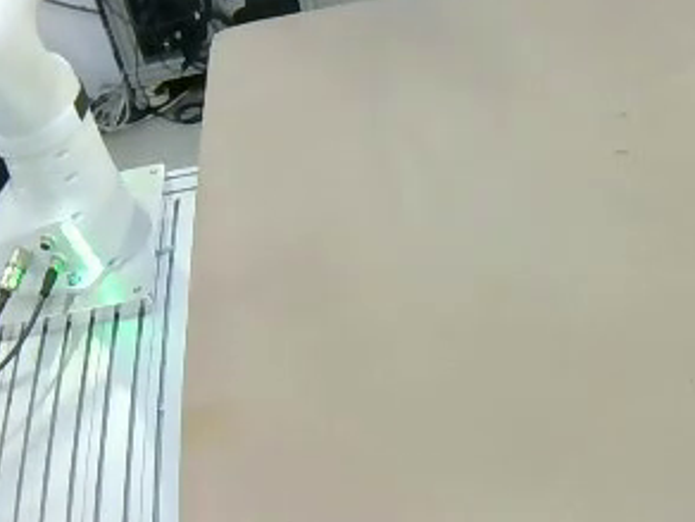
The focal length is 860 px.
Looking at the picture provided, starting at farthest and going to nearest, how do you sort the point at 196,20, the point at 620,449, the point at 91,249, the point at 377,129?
1. the point at 196,20
2. the point at 91,249
3. the point at 377,129
4. the point at 620,449

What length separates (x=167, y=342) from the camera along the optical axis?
90.7 centimetres

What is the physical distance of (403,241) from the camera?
742 mm

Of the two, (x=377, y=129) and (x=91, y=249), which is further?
(x=91, y=249)

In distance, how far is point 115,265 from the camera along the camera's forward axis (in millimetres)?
984

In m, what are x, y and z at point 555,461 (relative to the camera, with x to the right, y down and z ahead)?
(0.142, 0.138, 0.564)

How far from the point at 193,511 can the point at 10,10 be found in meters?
0.48

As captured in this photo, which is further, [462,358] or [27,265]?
[27,265]

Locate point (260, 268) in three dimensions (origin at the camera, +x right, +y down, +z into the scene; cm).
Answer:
(-7.7, 0.6, 75.2)

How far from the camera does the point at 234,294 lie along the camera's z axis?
0.74 metres

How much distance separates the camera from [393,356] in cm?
65.7

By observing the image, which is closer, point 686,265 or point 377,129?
point 686,265

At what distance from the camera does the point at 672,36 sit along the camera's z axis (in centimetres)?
90.1

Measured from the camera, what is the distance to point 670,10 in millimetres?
940

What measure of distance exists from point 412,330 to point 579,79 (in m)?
0.37

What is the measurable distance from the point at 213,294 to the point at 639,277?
1.191 feet

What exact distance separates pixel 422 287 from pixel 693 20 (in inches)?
20.10

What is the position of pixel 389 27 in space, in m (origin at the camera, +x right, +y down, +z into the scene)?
(0.046, -0.282, 1.006)

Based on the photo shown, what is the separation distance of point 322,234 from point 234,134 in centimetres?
20.1

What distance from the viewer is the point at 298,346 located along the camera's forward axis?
0.68 meters

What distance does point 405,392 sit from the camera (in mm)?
631

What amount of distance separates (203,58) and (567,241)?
207.7 centimetres

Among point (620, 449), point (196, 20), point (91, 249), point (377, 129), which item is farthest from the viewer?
point (196, 20)
